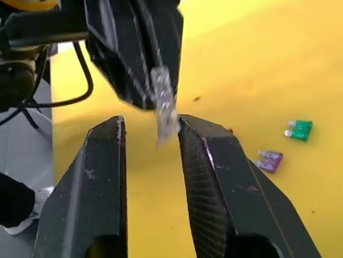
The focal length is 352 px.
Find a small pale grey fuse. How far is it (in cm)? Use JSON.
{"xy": [163, 103], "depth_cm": 9.6}
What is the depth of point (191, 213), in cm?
8.1
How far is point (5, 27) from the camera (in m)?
0.161
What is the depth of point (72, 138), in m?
0.388
